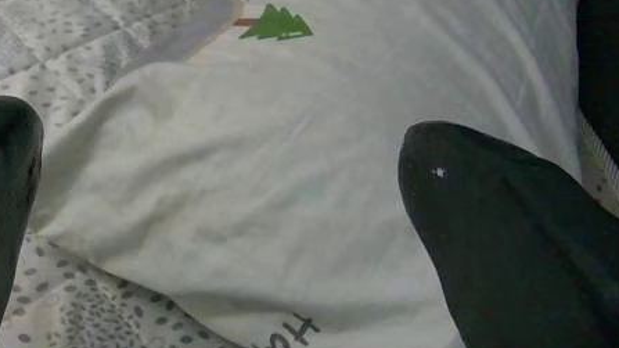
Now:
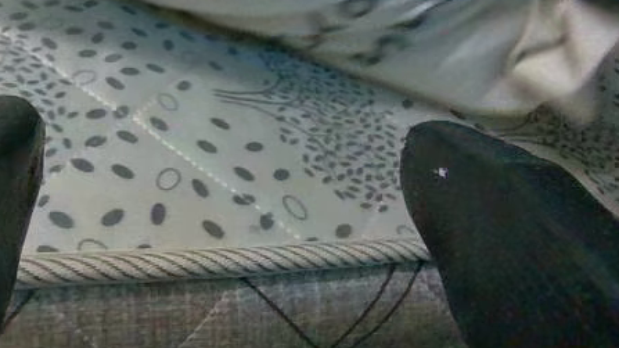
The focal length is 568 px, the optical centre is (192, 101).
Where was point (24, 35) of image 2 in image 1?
[124, 303]
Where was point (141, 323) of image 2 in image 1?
out of view
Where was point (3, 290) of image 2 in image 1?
on the gripper
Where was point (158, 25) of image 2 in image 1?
hidden
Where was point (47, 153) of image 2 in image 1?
out of view
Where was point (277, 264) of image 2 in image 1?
out of view
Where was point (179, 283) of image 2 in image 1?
out of view
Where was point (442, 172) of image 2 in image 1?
on the gripper
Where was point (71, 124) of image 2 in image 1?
out of view
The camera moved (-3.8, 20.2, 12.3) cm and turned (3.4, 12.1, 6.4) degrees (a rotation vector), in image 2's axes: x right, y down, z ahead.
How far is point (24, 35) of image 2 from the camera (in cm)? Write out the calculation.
Same point in image 1: (124, 303)
Lens distortion: small
With the camera's turn undone = (124, 303) rotated by (-3.4, -12.1, -6.4) degrees = (21, 366)
Shift in y = 366 - 35 = 331 px
Pixels from centre = 366 - 101 = 265 px
Depth = (focal length * move down - pixels from centre * move ahead) / shift = (568 * 20.2 - 265 * 12.3) / 331 = (11473.6 - 3259.5) / 331 = 8214.1 / 331 = 24.8 cm
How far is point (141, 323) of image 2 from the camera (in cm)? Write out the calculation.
Same point in image 1: out of view, so can't triangulate
Estimated depth ~ 17.7 cm
